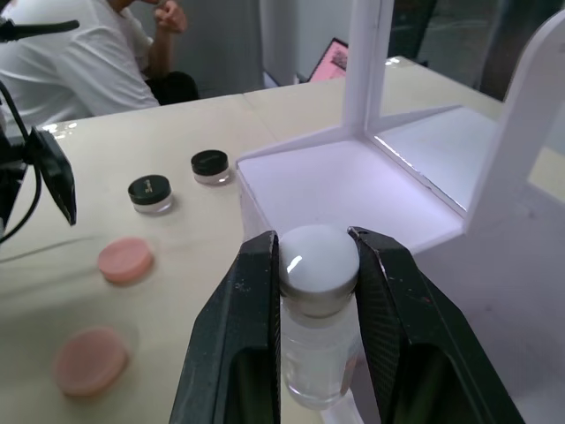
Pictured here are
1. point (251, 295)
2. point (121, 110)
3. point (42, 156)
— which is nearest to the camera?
point (251, 295)

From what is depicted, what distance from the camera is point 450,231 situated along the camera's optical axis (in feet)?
0.729

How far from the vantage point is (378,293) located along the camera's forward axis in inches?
2.84

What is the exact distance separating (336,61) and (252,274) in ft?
3.971

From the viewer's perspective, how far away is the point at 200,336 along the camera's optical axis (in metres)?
0.063

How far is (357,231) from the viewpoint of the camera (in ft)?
0.308

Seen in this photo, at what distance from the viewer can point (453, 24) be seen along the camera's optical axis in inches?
31.68

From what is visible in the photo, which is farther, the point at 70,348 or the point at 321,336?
the point at 70,348

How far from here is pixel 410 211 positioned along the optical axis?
246 millimetres

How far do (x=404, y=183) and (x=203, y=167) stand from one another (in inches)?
11.51

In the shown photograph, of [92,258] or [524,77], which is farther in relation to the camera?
[92,258]

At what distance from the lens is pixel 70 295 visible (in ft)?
1.135

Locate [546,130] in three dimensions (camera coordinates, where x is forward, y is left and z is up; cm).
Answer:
(17.9, -13.8, 4.2)

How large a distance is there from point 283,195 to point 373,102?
0.437 ft

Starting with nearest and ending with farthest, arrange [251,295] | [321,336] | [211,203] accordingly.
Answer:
[251,295], [321,336], [211,203]

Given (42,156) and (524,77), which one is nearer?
(524,77)

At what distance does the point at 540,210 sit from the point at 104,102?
38.81 inches

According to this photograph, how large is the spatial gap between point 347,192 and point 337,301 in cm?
19.0

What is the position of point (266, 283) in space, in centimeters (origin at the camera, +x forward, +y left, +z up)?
(7.0, 0.4, -1.5)

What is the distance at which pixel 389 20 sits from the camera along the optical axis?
274 millimetres

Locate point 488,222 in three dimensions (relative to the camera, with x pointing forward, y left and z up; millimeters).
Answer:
(219, -130, -7)

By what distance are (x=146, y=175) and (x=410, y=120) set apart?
36.7 cm

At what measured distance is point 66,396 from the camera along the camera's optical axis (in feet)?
0.891
